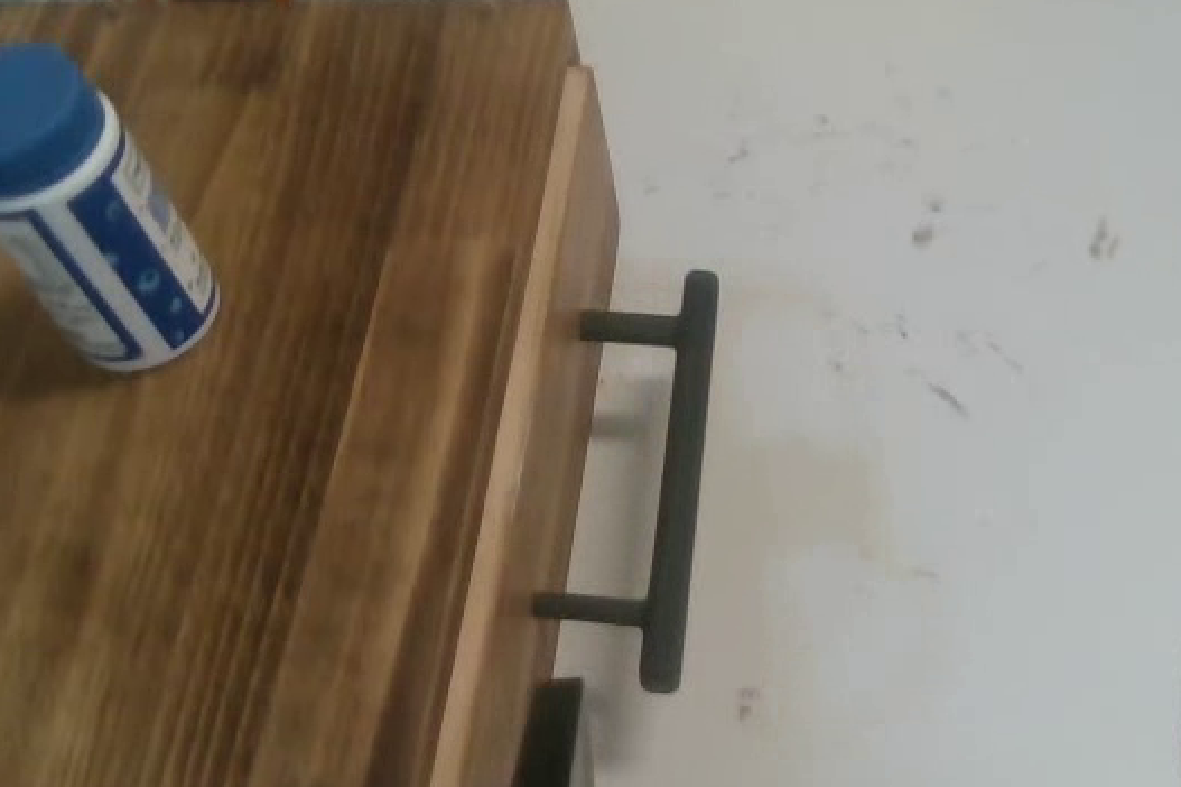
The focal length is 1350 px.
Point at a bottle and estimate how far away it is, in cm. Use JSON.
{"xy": [68, 209], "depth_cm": 40.9}
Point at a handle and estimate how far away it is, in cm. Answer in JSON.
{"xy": [675, 480], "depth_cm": 51.7}
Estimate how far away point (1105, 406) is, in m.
0.59
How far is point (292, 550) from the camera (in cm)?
43.5
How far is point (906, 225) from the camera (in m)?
0.65
